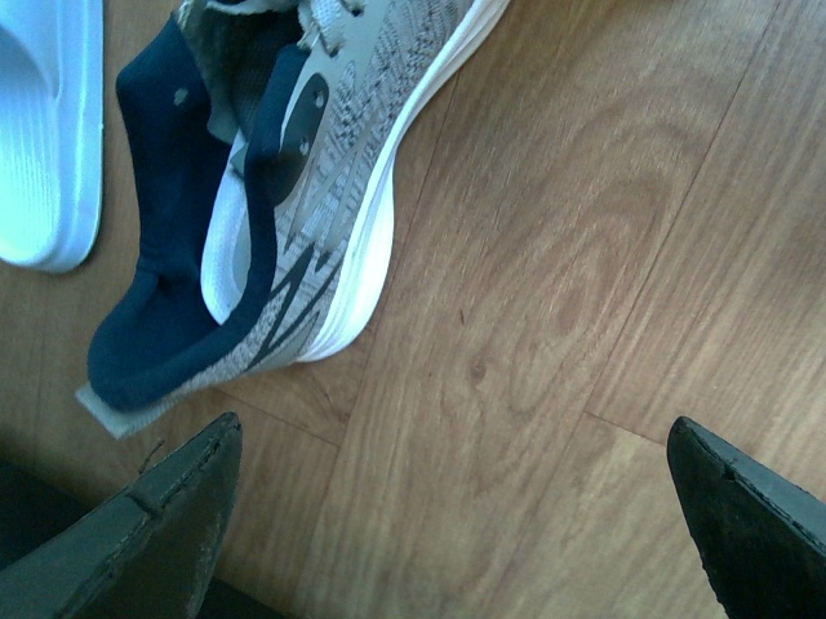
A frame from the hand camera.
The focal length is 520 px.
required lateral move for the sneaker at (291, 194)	Left.
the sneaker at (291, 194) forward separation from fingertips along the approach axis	7 centimetres.
